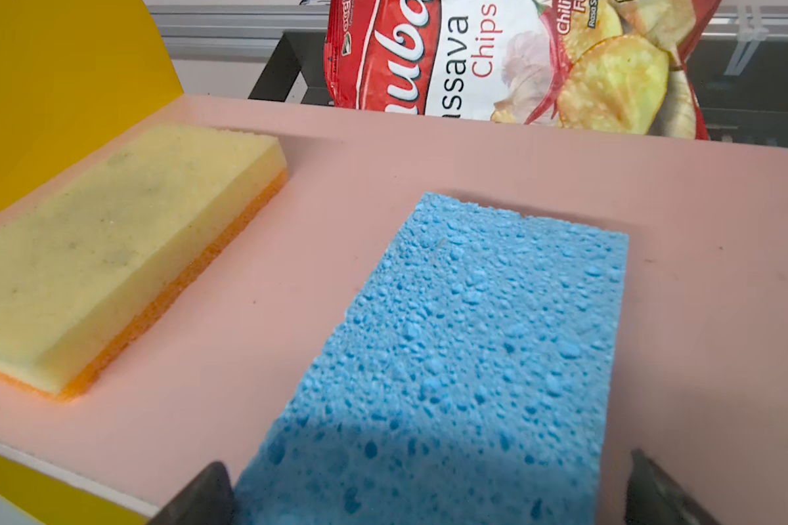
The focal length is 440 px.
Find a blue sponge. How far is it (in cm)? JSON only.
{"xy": [416, 489], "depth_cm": 9.3}
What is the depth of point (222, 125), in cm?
25.6
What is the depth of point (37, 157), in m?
0.214
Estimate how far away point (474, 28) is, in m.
0.283
